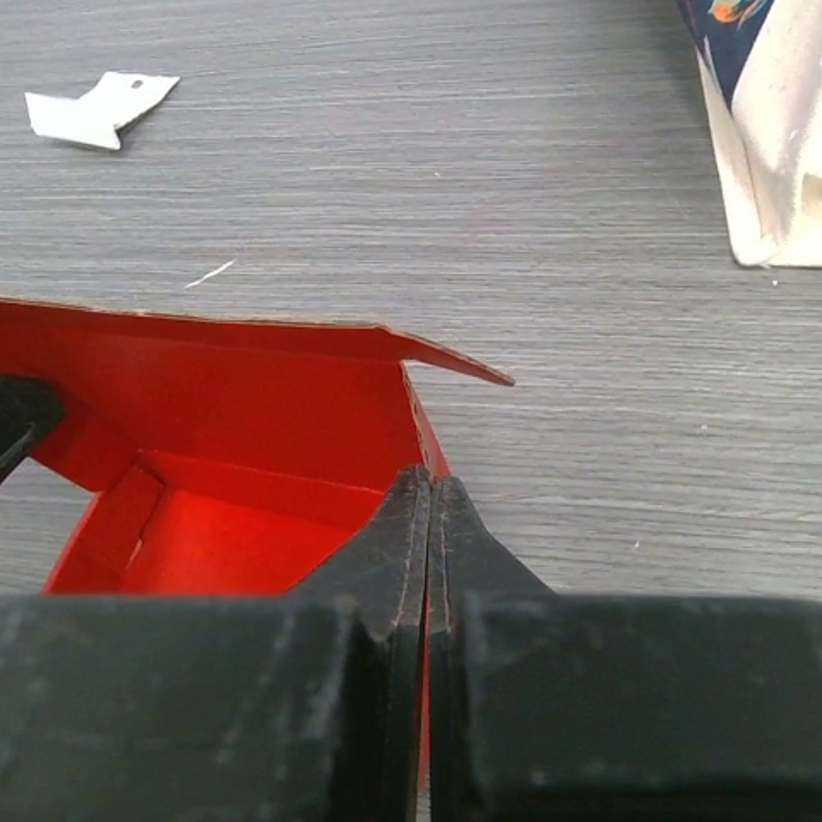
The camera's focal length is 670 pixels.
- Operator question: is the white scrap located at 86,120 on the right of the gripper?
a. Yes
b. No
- b
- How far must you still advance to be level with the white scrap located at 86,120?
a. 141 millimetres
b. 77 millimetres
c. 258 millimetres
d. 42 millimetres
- c
